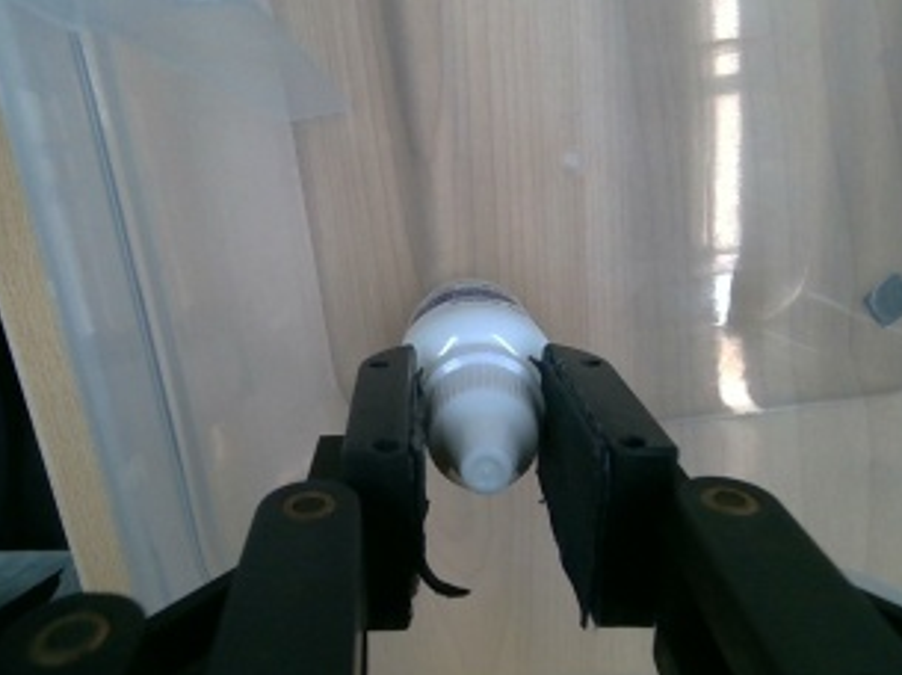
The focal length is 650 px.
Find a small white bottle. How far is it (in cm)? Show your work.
Location: (474, 336)
Endpoints: (428, 397), (537, 373)
Apparent size = sqrt((537 - 428)^2 + (397 - 373)^2) = 112 px
Physical size: about 1.8 cm
Distance from the camera = focal length * physical size / apparent size = 650 * 1.8 / 112 = 10.4 cm
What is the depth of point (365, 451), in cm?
7.5
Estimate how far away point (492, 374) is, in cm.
9.6
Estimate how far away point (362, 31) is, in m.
0.155
